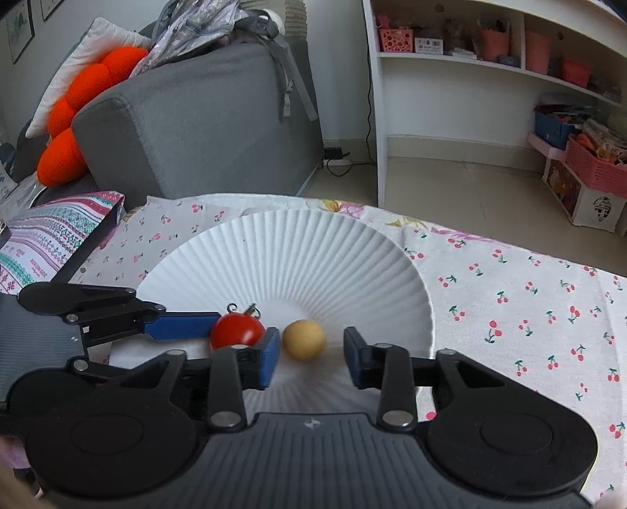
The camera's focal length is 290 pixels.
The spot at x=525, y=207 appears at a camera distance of 79.3 centimeters.
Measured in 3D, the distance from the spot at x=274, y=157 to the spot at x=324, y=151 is 46.0 centimeters.
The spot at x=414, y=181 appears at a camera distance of 97.1 centimeters.
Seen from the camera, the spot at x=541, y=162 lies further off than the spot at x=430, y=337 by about 75.8 centimeters.
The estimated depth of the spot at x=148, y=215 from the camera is 36.0 centimeters.
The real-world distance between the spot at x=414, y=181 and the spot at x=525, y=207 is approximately 42.5 centimeters.
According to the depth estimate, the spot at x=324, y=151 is 110.2 centimeters from the camera.
